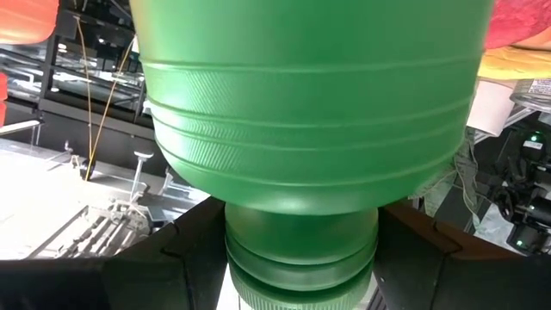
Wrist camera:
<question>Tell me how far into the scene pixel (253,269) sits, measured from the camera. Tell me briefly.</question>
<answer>The camera is 0.08 m from pixel (253,269).</answer>
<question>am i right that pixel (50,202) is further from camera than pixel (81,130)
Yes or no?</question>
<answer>No</answer>
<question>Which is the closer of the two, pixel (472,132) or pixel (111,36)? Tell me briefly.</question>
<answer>Pixel (472,132) is closer.</answer>
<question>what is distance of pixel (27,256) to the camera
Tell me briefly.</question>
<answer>About 2.66 m from the camera.</answer>
